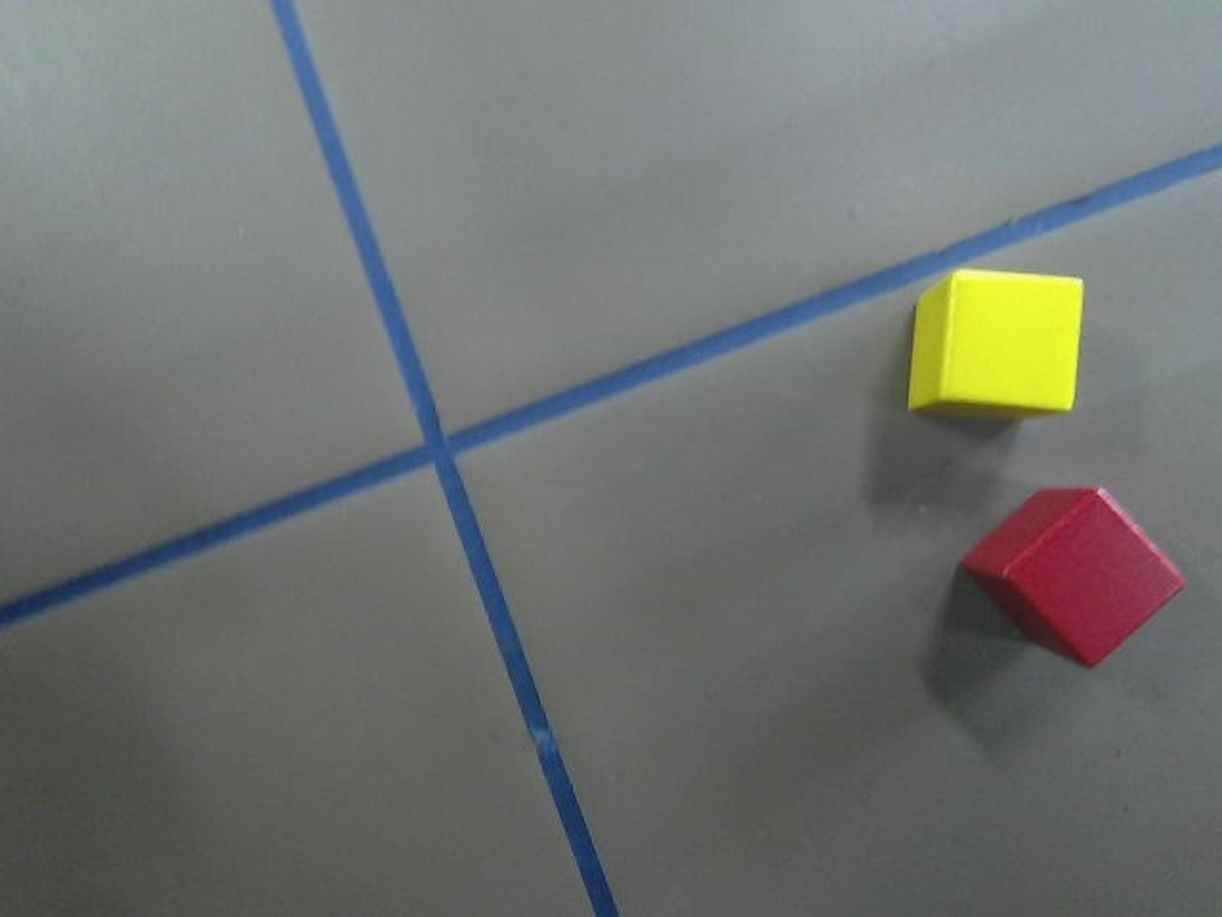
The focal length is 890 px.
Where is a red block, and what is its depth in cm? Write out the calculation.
Location: (1075, 572)
Edge pixels: (1018, 510), (1130, 633)
Apparent size = √((1130 - 1018)² + (633 - 510)²) = 166 px
Physical size ≈ 6.2 cm
Depth = focal length · physical size / apparent size = 890 · 6.2 / 166 = 33.2 cm
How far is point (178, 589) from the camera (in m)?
0.391
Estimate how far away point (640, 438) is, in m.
0.383
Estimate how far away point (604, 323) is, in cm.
38.4
